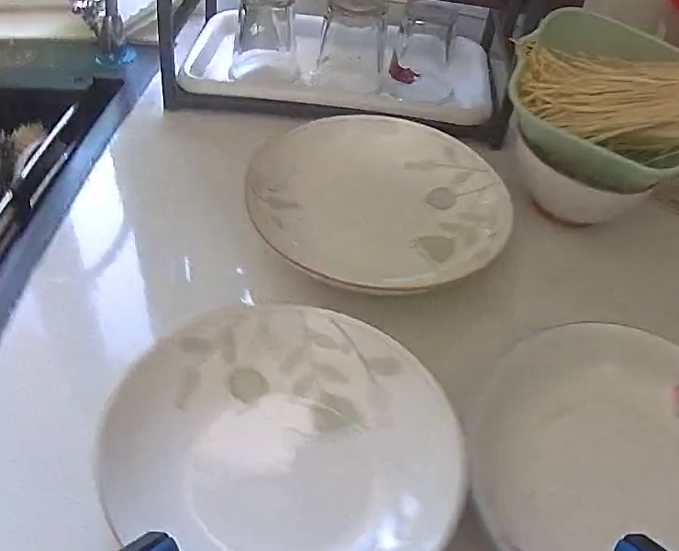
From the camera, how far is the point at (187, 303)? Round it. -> Roughly 43 cm
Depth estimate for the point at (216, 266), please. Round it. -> Roughly 45 cm
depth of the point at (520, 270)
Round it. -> Roughly 48 cm
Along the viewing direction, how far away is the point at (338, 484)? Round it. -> Roughly 35 cm
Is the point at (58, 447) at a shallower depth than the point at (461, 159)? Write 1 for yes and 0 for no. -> 1
